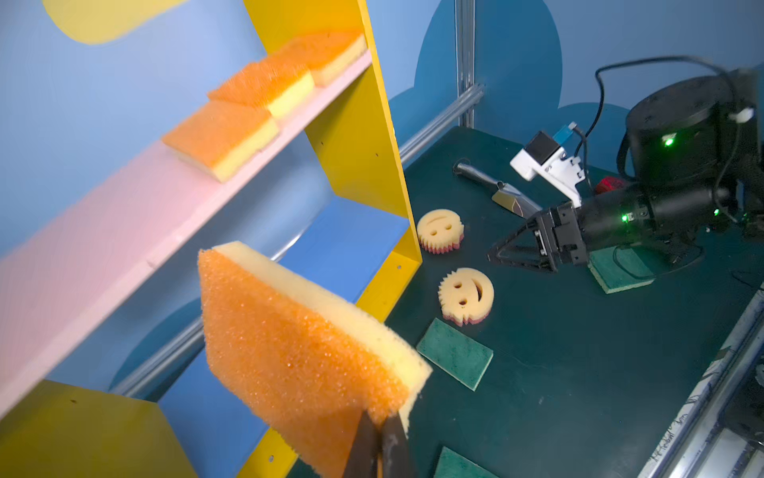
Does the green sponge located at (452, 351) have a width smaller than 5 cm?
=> No
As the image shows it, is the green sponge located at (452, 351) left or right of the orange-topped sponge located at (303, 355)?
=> Right
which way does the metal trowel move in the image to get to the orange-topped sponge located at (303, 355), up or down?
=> Down
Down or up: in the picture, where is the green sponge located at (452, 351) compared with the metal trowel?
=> Down
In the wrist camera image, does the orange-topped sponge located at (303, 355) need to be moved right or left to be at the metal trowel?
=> Right
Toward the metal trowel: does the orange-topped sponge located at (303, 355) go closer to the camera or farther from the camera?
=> Farther
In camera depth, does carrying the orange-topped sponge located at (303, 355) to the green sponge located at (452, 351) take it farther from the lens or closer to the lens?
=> Farther
